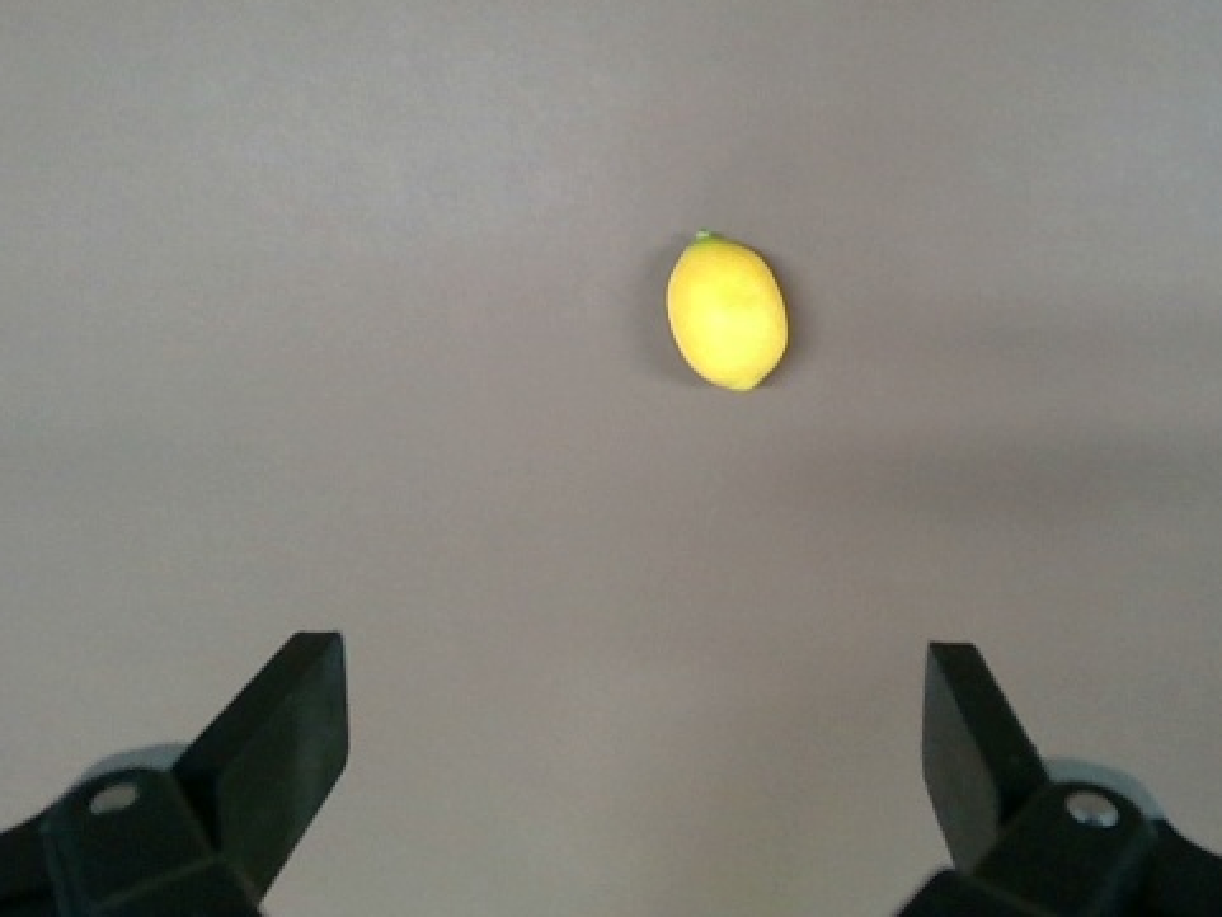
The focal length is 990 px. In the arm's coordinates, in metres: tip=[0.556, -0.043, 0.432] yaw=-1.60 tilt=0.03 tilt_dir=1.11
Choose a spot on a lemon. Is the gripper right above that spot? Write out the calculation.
Lemon: pixel (727, 313)
Going straight down, the gripper lands at: (704, 376)
Offset right in the image ≈ 0.014 m
Offset up in the image ≈ 0.036 m
Image right, in the arm's axes = (cos(yaw), sin(yaw)) = (cos(-1.60), sin(-1.60)) = (-0.029, -1.000)
Image up, in the arm's axes = (-sin(yaw), cos(yaw)) = (1.000, -0.029)
Move = offset right * image right + offset up * image up = 0.014 * (-0.029, -1.000) + 0.036 * (1.000, -0.029) = (0.036, -0.015) m
Goal = tip + move = (0.556, -0.043) + (0.036, -0.015) = (0.592, -0.058) m
Length of the move = sqrt(0.036^2 + (-0.015)^2) = 0.039 m
Lined up (within 0.02 m)? 0.039 >= 0.02, so no
